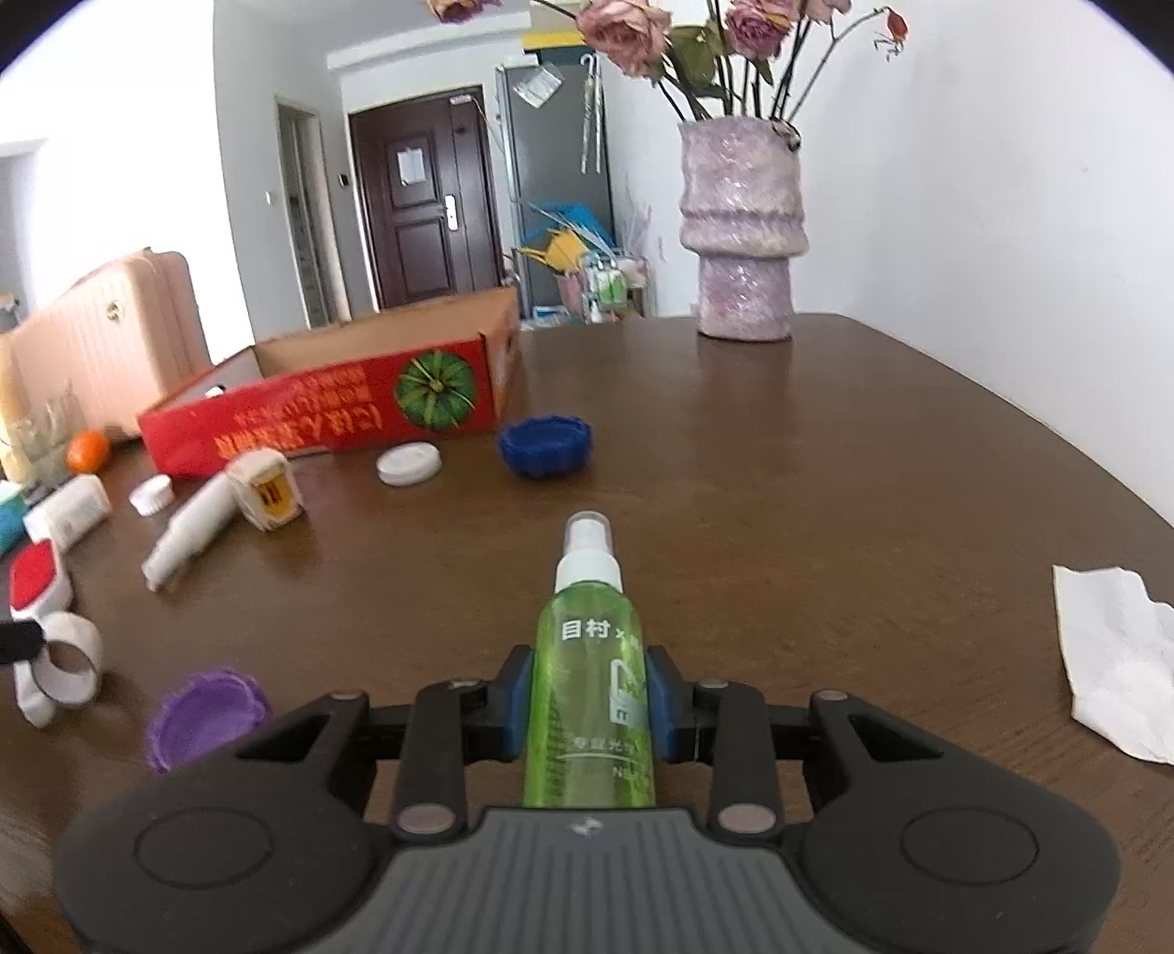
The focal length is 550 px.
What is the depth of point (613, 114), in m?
2.12
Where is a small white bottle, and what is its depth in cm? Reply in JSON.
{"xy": [210, 511], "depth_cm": 28.7}
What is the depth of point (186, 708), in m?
0.16
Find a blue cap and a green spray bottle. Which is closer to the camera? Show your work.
Blue cap: at (540, 448), depth: about 30.6 cm
Green spray bottle: at (588, 743), depth: about 10.8 cm
Comparison: 10.8 < 30.6
Closer to the camera: green spray bottle
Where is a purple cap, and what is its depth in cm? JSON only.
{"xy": [218, 707], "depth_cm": 16.2}
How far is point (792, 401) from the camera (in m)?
0.39
